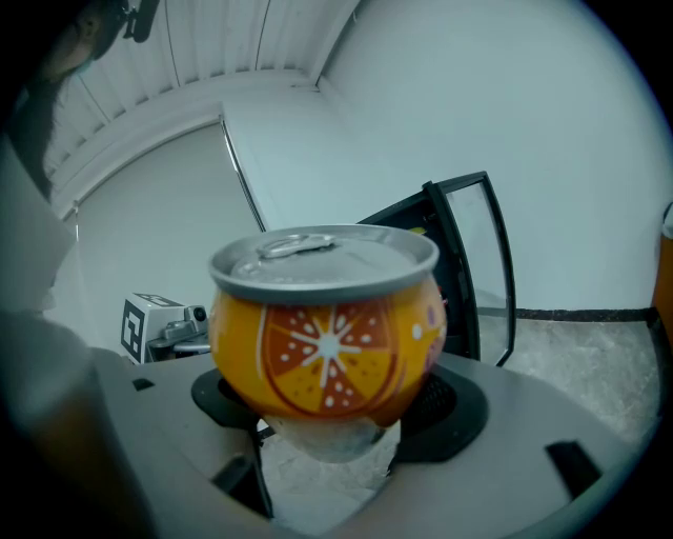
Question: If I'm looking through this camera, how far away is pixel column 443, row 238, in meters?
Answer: approximately 0.527 meters

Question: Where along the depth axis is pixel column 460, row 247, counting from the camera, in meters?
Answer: approximately 0.455 meters

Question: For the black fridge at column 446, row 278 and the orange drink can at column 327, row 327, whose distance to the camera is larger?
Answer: the black fridge

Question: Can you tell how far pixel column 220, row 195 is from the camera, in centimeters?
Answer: approximately 99.8 centimeters

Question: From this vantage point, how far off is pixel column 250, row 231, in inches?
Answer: approximately 42.9 inches

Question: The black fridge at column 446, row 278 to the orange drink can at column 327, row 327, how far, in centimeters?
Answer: approximately 76.6 centimeters

